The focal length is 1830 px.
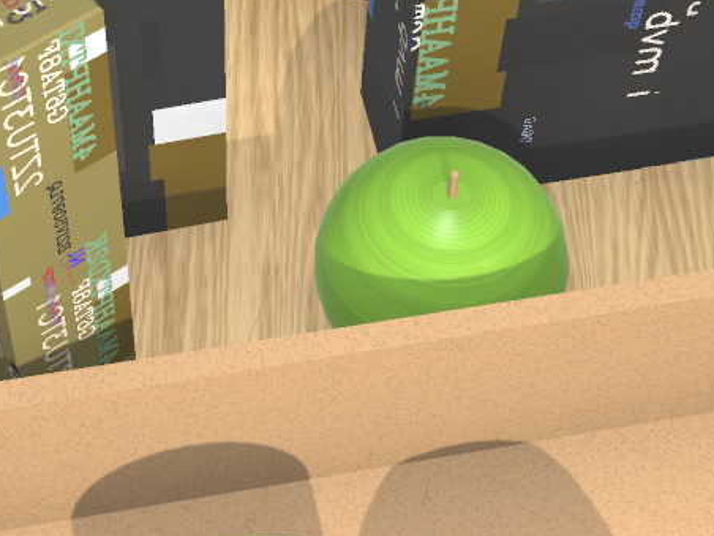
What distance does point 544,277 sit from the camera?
540 millimetres

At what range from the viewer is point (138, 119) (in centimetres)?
55.6

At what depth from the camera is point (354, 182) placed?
55.0 centimetres

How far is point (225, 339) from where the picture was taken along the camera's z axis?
588mm

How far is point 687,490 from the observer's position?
1.849 feet

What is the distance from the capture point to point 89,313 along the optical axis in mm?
501

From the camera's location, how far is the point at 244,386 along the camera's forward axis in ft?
1.649

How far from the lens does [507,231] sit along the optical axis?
533 mm

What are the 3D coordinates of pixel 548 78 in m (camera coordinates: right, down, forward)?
(0.060, -0.060, 0.578)

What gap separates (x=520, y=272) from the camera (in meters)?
0.533

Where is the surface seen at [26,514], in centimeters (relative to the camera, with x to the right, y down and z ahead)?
(-9.7, 7.3, 53.8)

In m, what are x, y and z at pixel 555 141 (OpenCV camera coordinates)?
(0.066, -0.042, 0.608)
